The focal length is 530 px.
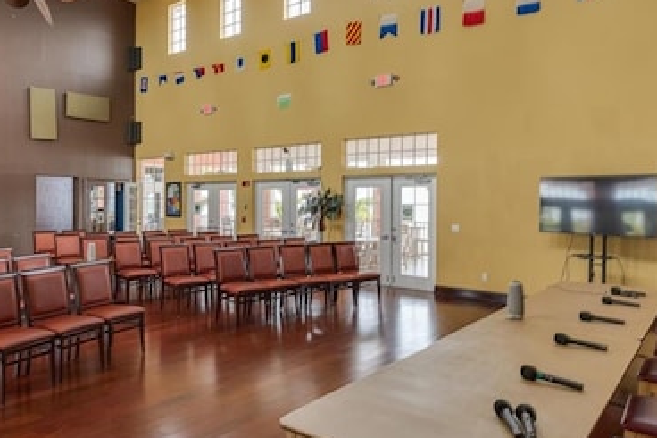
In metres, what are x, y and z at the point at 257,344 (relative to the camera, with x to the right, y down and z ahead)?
(-0.73, 1.25, 5.35)

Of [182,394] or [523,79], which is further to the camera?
[523,79]

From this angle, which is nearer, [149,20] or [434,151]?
[434,151]

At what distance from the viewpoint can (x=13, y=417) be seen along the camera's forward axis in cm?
327

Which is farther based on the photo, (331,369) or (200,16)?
(200,16)

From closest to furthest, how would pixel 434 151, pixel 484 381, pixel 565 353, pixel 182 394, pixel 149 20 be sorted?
pixel 484 381, pixel 565 353, pixel 182 394, pixel 434 151, pixel 149 20

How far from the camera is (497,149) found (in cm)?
829

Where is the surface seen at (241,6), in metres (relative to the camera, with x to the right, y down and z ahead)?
(-1.91, -4.65, 11.29)

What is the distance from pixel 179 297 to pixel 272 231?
13.9 feet

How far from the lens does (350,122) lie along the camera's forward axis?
9.72m

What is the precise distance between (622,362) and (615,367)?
11 centimetres

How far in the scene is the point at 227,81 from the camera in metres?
11.5

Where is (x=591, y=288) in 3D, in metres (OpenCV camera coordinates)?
(2.08, 0.56, 4.81)

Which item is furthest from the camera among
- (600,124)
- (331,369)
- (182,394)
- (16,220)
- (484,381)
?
(16,220)

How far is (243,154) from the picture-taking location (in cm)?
1134

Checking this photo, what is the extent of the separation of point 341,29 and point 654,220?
222 inches

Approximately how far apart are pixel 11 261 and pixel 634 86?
761 centimetres

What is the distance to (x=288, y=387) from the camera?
4207 mm

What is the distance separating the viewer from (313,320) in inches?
255

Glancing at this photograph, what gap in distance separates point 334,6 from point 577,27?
4059 millimetres

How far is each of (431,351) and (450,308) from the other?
17.0ft

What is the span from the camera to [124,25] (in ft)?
42.8

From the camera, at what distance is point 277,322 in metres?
6.30
